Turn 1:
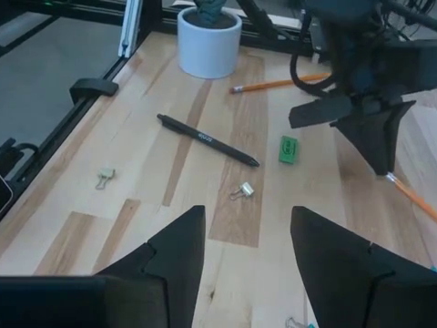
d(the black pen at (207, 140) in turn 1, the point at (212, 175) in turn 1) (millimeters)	50
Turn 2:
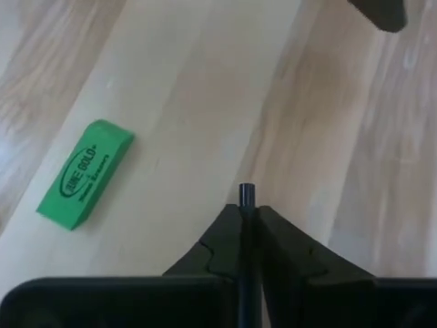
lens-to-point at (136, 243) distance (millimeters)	123
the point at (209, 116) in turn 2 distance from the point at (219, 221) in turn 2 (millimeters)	61
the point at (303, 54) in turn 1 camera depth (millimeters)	541
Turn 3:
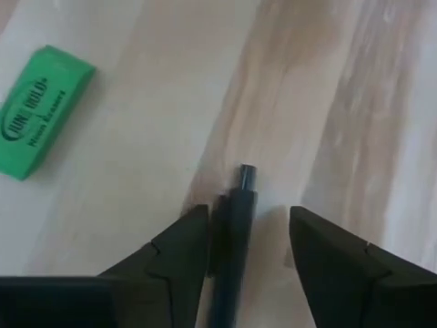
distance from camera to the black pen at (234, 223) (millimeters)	111
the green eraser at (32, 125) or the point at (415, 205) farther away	point at (415, 205)
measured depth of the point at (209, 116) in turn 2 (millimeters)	137
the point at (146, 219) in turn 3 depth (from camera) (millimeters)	109
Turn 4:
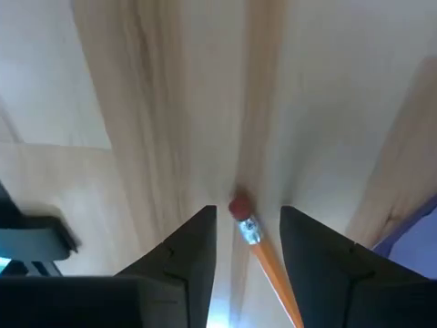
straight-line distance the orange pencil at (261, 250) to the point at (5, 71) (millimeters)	109
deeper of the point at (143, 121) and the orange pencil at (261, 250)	orange pencil at (261, 250)
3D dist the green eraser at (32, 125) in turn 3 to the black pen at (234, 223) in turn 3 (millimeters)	80
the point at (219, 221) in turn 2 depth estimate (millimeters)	90
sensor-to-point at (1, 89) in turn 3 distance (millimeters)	110
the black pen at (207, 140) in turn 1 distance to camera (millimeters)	353
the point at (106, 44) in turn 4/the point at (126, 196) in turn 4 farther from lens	point at (126, 196) in turn 4
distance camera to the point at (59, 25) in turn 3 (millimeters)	115
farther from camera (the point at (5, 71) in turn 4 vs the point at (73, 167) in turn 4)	point at (73, 167) in turn 4
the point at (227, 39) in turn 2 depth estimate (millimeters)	149
